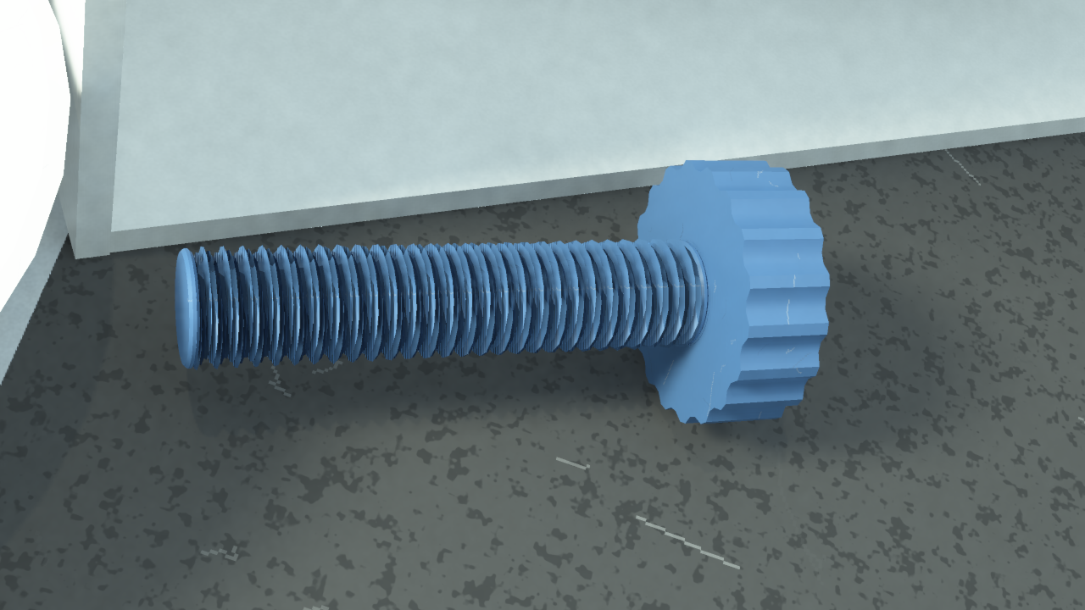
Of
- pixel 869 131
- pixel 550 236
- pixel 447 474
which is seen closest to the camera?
pixel 447 474

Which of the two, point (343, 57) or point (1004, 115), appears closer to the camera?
point (343, 57)

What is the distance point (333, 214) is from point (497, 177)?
0.04m

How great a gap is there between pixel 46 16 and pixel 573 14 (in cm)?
13.0

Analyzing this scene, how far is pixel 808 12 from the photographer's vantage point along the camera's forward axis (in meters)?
0.35

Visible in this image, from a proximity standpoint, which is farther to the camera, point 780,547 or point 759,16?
point 759,16

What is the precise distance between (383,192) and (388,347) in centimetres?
5.1

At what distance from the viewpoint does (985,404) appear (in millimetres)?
298

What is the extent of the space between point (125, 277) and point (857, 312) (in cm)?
14.9

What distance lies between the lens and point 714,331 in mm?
251

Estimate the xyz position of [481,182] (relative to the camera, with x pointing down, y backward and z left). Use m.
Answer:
(-0.025, -0.287, 0.012)

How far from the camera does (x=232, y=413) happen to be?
248 mm

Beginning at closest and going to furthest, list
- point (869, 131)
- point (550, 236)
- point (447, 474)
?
point (447, 474), point (550, 236), point (869, 131)

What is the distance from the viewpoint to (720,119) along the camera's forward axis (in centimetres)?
31.9

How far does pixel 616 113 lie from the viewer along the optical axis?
0.31m

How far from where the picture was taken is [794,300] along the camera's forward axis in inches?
9.57

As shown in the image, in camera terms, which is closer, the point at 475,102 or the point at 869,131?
the point at 475,102

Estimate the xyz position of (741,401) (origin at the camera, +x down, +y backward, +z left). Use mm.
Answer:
(17, -249, -34)

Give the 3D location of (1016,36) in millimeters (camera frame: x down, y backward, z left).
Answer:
(-69, -370, -122)

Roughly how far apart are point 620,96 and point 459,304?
0.10 m

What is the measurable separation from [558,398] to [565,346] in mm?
20

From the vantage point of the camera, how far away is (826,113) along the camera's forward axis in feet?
1.08

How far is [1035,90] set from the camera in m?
0.36
